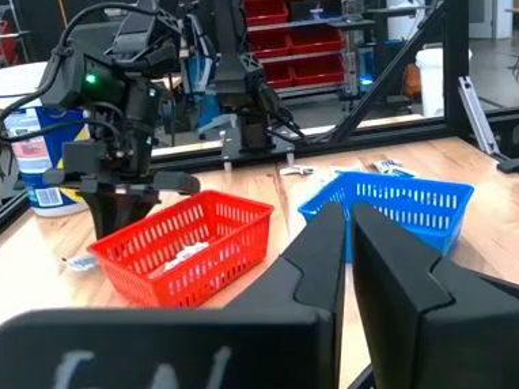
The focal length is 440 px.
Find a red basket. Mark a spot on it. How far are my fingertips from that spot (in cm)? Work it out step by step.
Where the fingertips would meet: at (350, 225), depth ≈ 11.0 cm
Red basket: at (219, 219), depth ≈ 50.7 cm
Ahead = object depth - fingertip depth = 50.7 - 11.0 = 39.7 cm
Right of the fingertips ≈ -11.4 cm
Down from the fingertips ≈ 6.3 cm
Distance = sqrt(ahead^2 + right^2 + down^2) = sqrt(39.7^2 + (-11.4)^2 + 6.3^2) = 41.8 cm
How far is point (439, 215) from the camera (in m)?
0.470
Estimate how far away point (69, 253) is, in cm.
53.6
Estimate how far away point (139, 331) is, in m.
0.035
